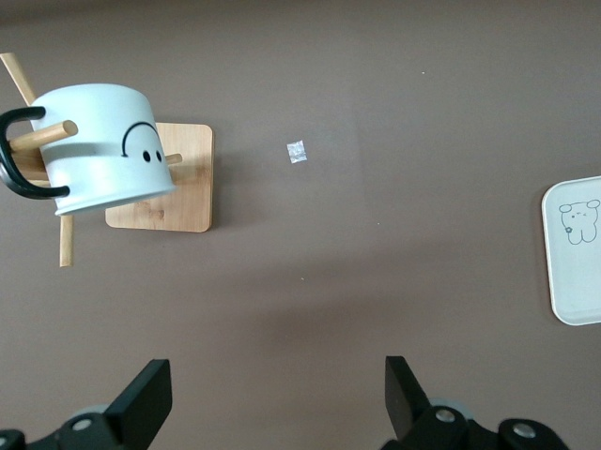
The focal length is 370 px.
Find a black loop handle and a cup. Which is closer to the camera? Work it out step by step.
Black loop handle: at (13, 178), depth: about 23.0 cm
Cup: at (109, 166), depth: about 25.7 cm
Depths: 23.0 < 25.7
Closer to the camera: black loop handle
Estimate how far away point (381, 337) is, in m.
0.565
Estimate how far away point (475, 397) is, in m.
0.568
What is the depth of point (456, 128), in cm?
53.3
